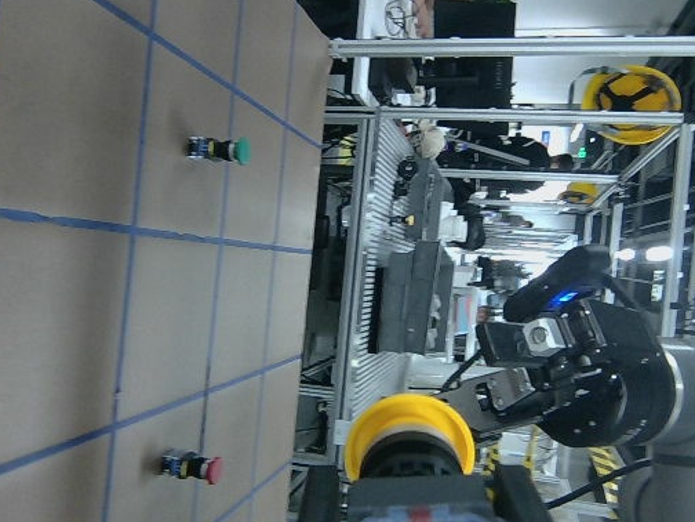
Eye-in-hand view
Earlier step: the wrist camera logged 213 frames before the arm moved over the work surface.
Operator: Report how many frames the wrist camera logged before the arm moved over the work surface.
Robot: 213 frames
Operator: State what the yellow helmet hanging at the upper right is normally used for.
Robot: It is normally used to protect a person's head from impacts.
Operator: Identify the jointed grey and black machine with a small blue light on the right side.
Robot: It is a robot arm.
Operator: Which is more close to camera, the spot at (499, 387) or the spot at (513, 479)?
Robot: the spot at (513, 479)
Operator: Check whether the spot at (370, 228) lies at a greater depth than the spot at (276, 151).
Robot: yes
Operator: Is the separation between the cap near (410, 409) and the camera under 4 inches?
Robot: no
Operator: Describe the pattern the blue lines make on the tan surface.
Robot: A grid
